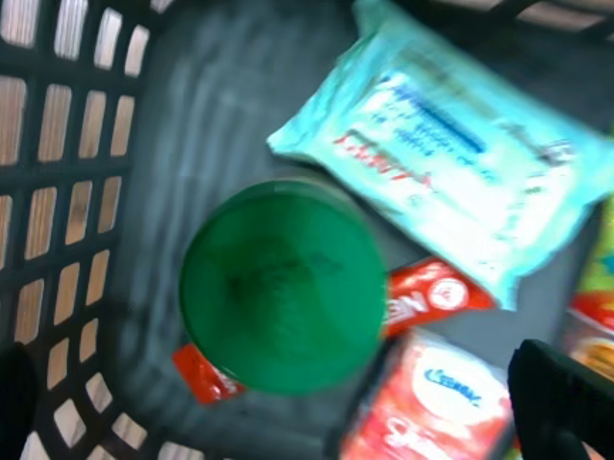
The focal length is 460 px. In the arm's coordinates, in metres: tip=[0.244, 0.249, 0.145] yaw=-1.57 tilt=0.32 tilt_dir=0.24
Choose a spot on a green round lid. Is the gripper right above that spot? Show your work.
Green round lid: at (277, 288)
Spot straight below the gripper: (284, 293)
Gap right in the picture ~ -0.003 m
Gap up in the picture ~ 0.001 m
Picture right, in the arm's axes = (cos(yaw), sin(yaw)) = (cos(-1.57), sin(-1.57)) = (0.001, -1.000)
Picture up, in the arm's axes = (-sin(yaw), cos(yaw)) = (1.000, 0.001)
Move = gap right * picture right + gap up * picture up = -0.003 * (0.001, -1.000) + 0.001 * (1.000, 0.001) = (0.001, 0.003) m
Target = tip + move = (0.244, 0.249) + (0.001, 0.003) = (0.245, 0.252) m
Length of the move = sqrt(0.001**2 + 0.003**2) = 0.003 m
Lined up (within 0.02 m)? 0.003 < 0.02, so yes
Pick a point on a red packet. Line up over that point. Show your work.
Red packet: at (445, 396)
Spot straight below the gripper: (284, 293)
Gap right in the picture ~ 0.069 m
Gap up in the picture ~ -0.066 m
Picture right, in the arm's axes = (cos(yaw), sin(yaw)) = (cos(-1.57), sin(-1.57)) = (0.001, -1.000)
Picture up, in the arm's axes = (-sin(yaw), cos(yaw)) = (1.000, 0.001)
Move = gap right * picture right + gap up * picture up = 0.069 * (0.001, -1.000) + (-0.066) * (1.000, 0.001) = (-0.066, -0.069) m
Target = tip + move = (0.244, 0.249) + (-0.066, -0.069) = (0.178, 0.180) m
Length of the move = sqrt((-0.066)**2 + (-0.069)**2) = 0.095 m
Lined up before moving (within 0.02 m)? 0.095 >= 0.02, so no
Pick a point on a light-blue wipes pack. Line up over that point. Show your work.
Light-blue wipes pack: at (452, 137)
Spot straight below the gripper: (284, 293)
Gap right in the picture ~ 0.062 m
Gap up in the picture ~ 0.048 m
Picture right, in the arm's axes = (cos(yaw), sin(yaw)) = (cos(-1.57), sin(-1.57)) = (0.001, -1.000)
Picture up, in the arm's axes = (-sin(yaw), cos(yaw)) = (1.000, 0.001)
Move = gap right * picture right + gap up * picture up = 0.062 * (0.001, -1.000) + 0.048 * (1.000, 0.001) = (0.048, -0.062) m
Target = tip + move = (0.244, 0.249) + (0.048, -0.062) = (0.292, 0.187) m
Length of the move = sqrt(0.048**2 + (-0.062)**2) = 0.078 m
Lined up before moving (within 0.02 m)? 0.078 >= 0.02, so no
